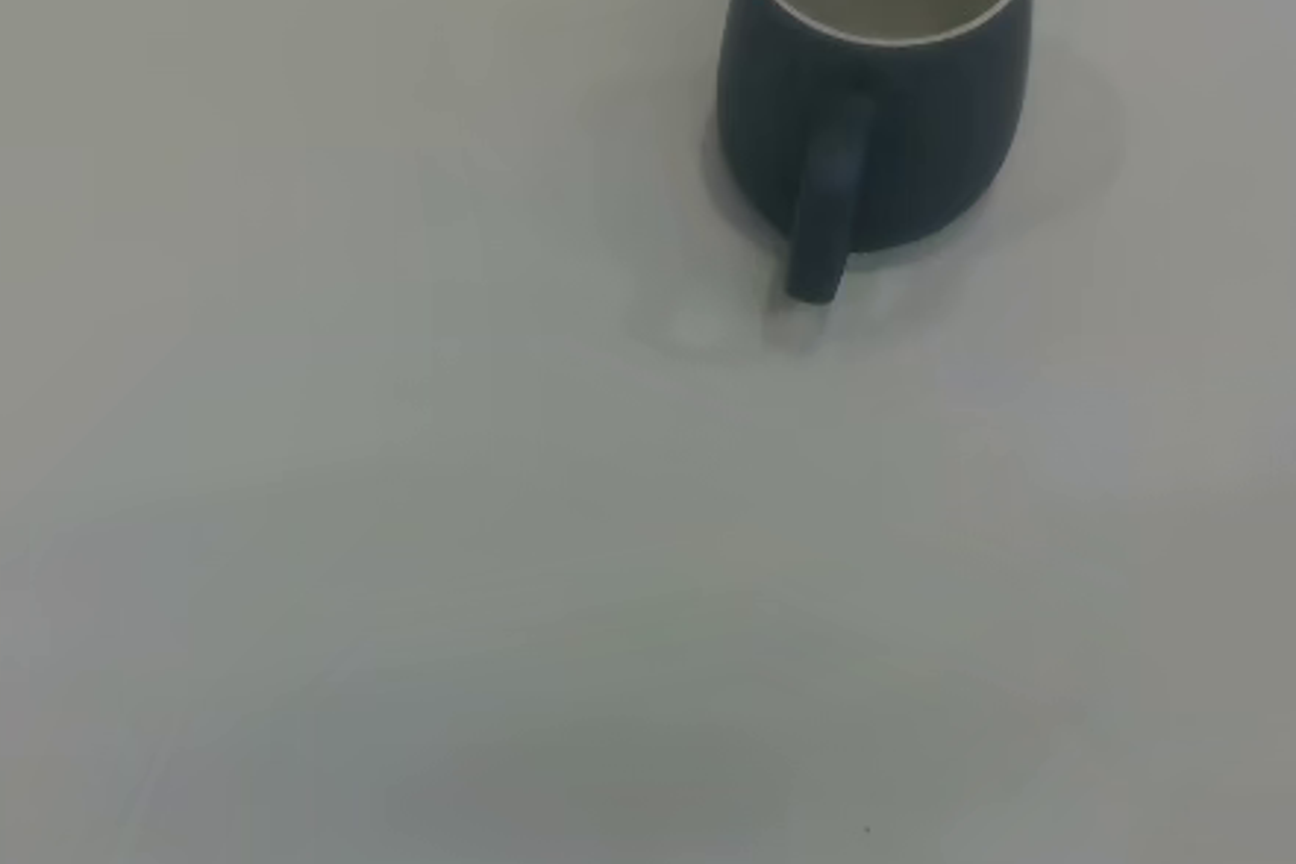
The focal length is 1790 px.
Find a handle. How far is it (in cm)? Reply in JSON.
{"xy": [841, 136], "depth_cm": 48.7}
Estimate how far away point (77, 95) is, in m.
0.56
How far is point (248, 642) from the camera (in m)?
0.49
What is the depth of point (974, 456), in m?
0.50
